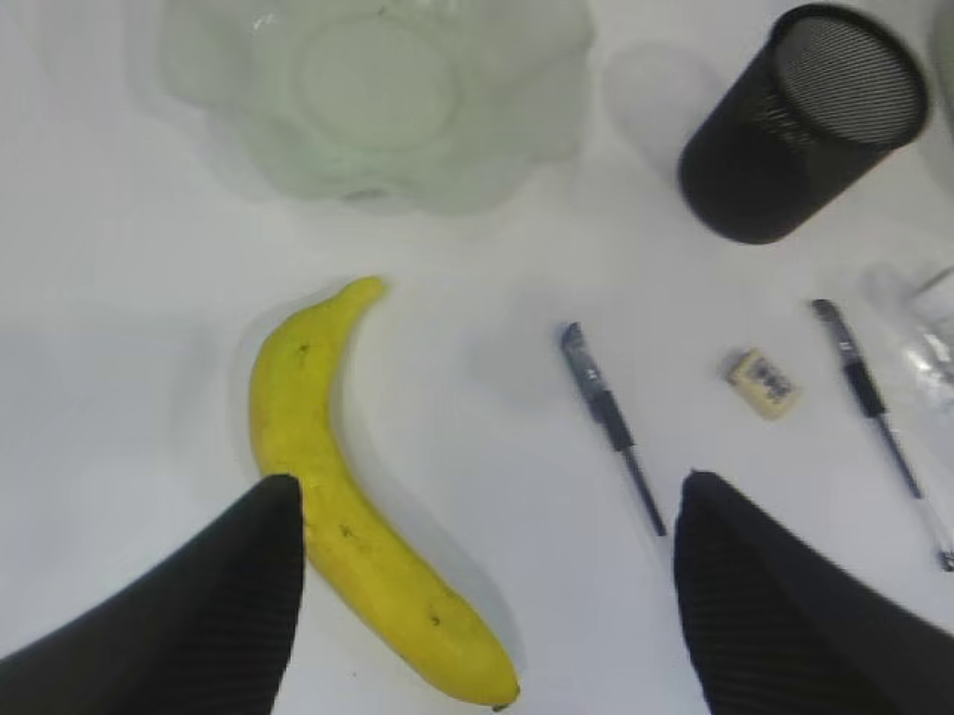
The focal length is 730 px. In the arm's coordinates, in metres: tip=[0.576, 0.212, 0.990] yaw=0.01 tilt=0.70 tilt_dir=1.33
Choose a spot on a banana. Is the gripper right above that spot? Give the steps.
Banana: at (365, 536)
Spot straight below the gripper: (390, 556)
Gap right in the image ≈ -0.010 m
Gap up in the image ≈ 0.007 m
Image right, in the arm's axes = (cos(yaw), sin(yaw)) = (cos(0.01), sin(0.01)) = (1.000, 0.010)
Image up, in the arm's axes = (-sin(yaw), cos(yaw)) = (-0.010, 1.000)
Move = gap right × image right + gap up × image up = -0.010 × (1.000, 0.010) + 0.007 × (-0.010, 1.000) = (-0.010, 0.007) m
Target = tip + move = (0.576, 0.212) + (-0.010, 0.007) = (0.566, 0.219) m
Distance to move = √((-0.010)² + 0.007²) = 0.012 m
Lined up (within 0.02 m)? 0.012 < 0.02, so yes
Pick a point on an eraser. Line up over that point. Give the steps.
Eraser: at (763, 385)
Spot straight below the gripper: (390, 556)
Gap right in the image ≈ 0.194 m
Gap up in the image ≈ 0.089 m
Image right, in the arm's axes = (cos(yaw), sin(yaw)) = (cos(0.01), sin(0.01)) = (1.000, 0.010)
Image up, in the arm's axes = (-sin(yaw), cos(yaw)) = (-0.010, 1.000)
Move = gap right × image right + gap up × image up = 0.194 × (1.000, 0.010) + 0.089 × (-0.010, 1.000) = (0.193, 0.091) m
Target = tip + move = (0.576, 0.212) + (0.193, 0.091) = (0.769, 0.303) m
Distance to move = √(0.193² + 0.091²) = 0.213 m
Lined up before moving (within 0.02 m)? 0.213 ≥ 0.02, so no
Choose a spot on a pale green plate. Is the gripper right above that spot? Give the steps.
Pale green plate: at (371, 97)
Spot straight below the gripper: (390, 556)
Gap right in the image ≈ -0.018 m
Gap up in the image ≈ 0.242 m
Image right, in the arm's axes = (cos(yaw), sin(yaw)) = (cos(0.01), sin(0.01)) = (1.000, 0.010)
Image up, in the arm's axes = (-sin(yaw), cos(yaw)) = (-0.010, 1.000)
Move = gap right × image right + gap up × image up = -0.018 × (1.000, 0.010) + 0.242 × (-0.010, 1.000) = (-0.020, 0.242) m
Target = tip + move = (0.576, 0.212) + (-0.020, 0.242) = (0.556, 0.454) m
Distance to move = √((-0.020)² + 0.242²) = 0.243 m
Lined up (within 0.02 m)? 0.243 ≥ 0.02, so no
